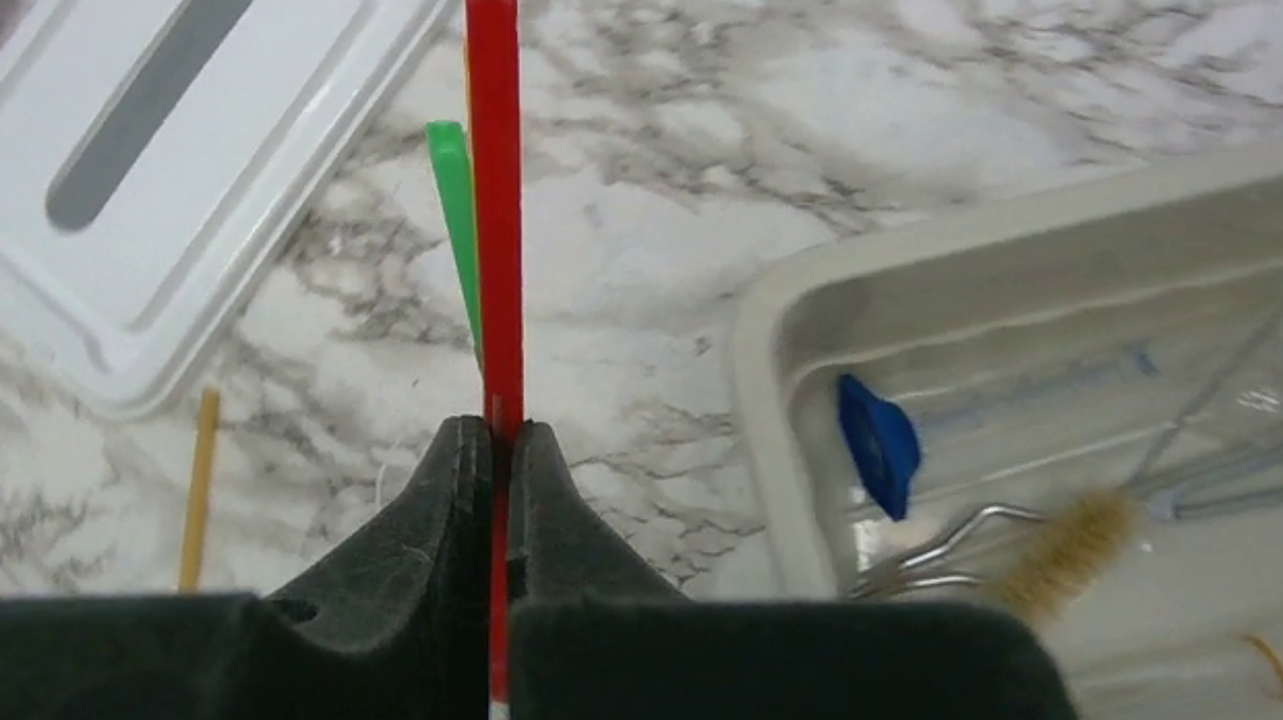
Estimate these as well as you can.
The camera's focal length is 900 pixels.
To carry the white lid at x=220, y=36 over to the blue cap at x=878, y=429, should the arm head toward the left side of the frame? no
Which direction word would mislead someone about where the white lid at x=220, y=36 is relative to the blue cap at x=878, y=429, left or right? right
When carrying the white lid at x=220, y=36 past obstacles, does the arm need more clearance than with the blue cap at x=878, y=429? yes
Which of the white lid at x=220, y=36 or the blue cap at x=878, y=429 would be the wrong answer to 'which is bigger in real life?' the blue cap
